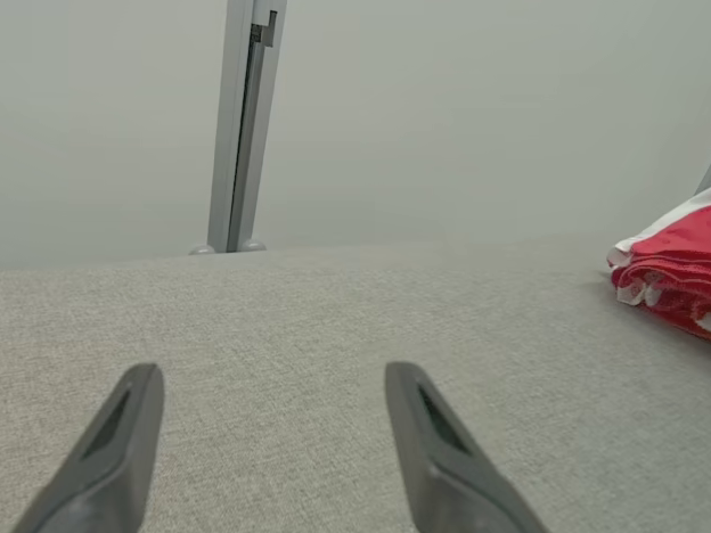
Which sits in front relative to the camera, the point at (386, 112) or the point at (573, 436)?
the point at (573, 436)
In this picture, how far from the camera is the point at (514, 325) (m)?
0.346m
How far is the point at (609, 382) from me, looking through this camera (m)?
0.305m
